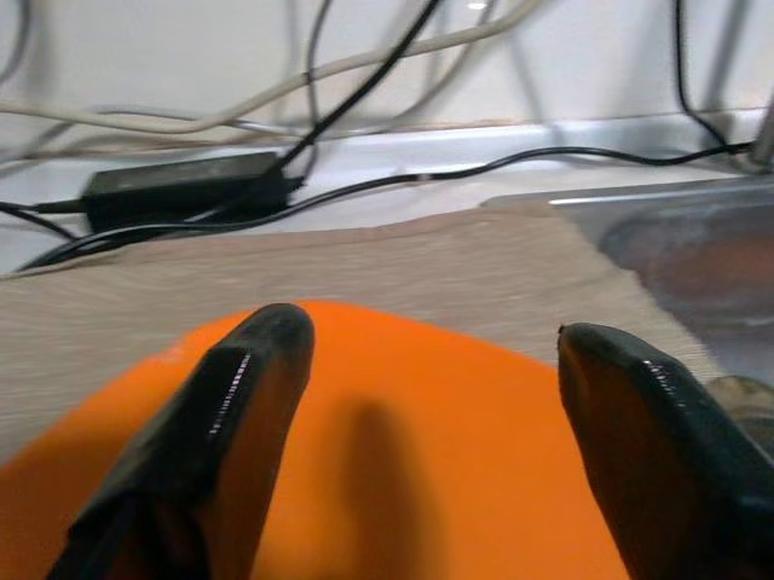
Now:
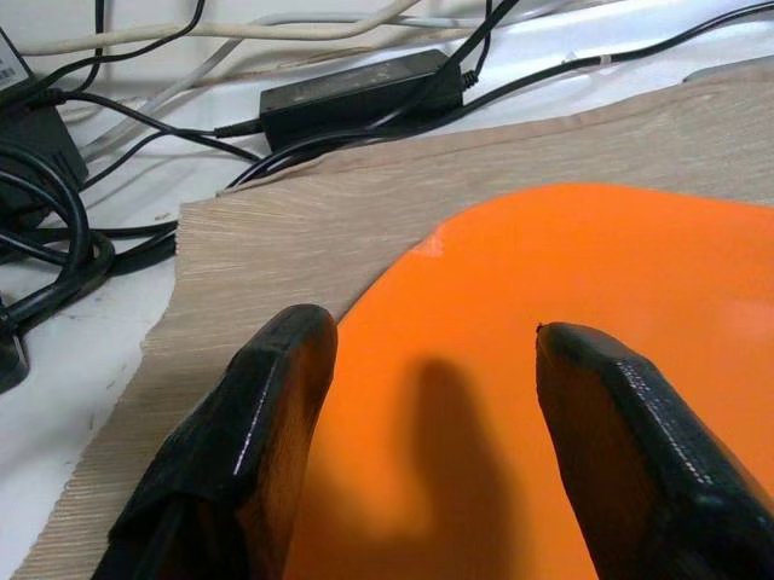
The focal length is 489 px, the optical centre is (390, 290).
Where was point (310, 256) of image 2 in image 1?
[74, 351]
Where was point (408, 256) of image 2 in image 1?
[150, 362]
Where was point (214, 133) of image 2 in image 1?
[36, 208]
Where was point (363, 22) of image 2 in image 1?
[201, 121]
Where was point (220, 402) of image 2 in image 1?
on the gripper
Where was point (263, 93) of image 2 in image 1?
[97, 174]
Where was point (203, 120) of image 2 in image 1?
[33, 191]
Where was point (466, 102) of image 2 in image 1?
[291, 203]
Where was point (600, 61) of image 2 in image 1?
[419, 178]
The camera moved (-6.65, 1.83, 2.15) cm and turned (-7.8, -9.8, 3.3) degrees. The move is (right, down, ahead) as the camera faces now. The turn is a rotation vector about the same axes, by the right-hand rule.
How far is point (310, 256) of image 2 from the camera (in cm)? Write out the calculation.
Match in image 1: (74, 351)
Lens distortion: small
Corrected for the turn = (74, 351) rotated by (7.8, 9.8, -3.3) degrees = (186, 296)
Parallax in x = 186 - 310 = -124 px
Pixels from centre = 186 - 390 = -204 px
Depth = (focal length * move right - pixels from centre * move ahead) / parallax = (489 * (-6.65) - (-204) * 2.15) / (-124) = (-3251.85 - (-438.6)) / (-124) = -2813.25 / (-124) = 22.7 cm
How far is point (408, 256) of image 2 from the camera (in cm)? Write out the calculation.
Match in image 1: (150, 362)
Lens distortion: small
Corrected for the turn = (150, 362) rotated by (7.8, 9.8, -3.3) degrees = (251, 303)
Parallax in x = 251 - 408 = -157 px
Pixels from centre = 251 - 390 = -139 px
Depth = (focal length * move right - pixels from centre * move ahead) / parallax = (489 * (-6.65) - (-139) * 2.15) / (-157) = (-3251.85 - (-298.85)) / (-157) = -2953 / (-157) = 18.8 cm
